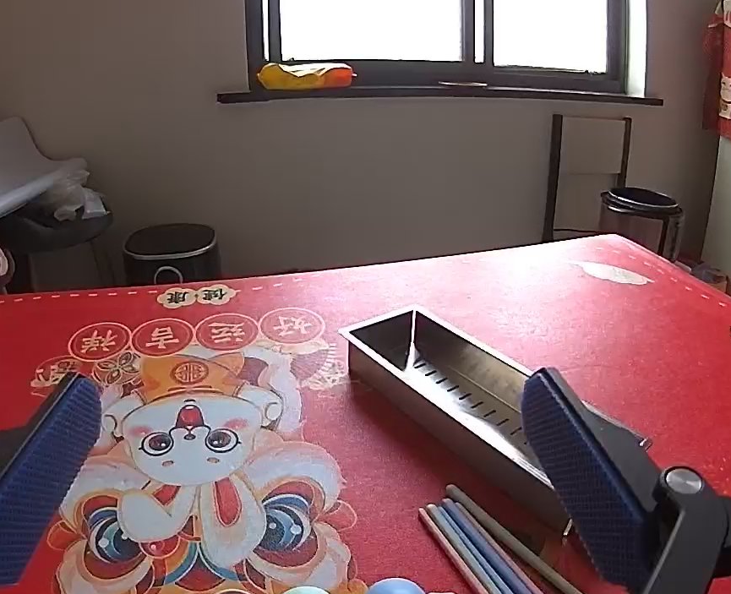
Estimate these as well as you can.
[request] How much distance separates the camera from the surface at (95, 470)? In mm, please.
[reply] Approximately 356 mm.
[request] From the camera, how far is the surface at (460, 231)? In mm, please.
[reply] The camera is 1602 mm from the surface at (460, 231).
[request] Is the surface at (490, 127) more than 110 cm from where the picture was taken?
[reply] yes
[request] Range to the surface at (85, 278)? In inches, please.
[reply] The depth is 48.3 in.
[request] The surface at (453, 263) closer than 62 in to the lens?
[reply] yes
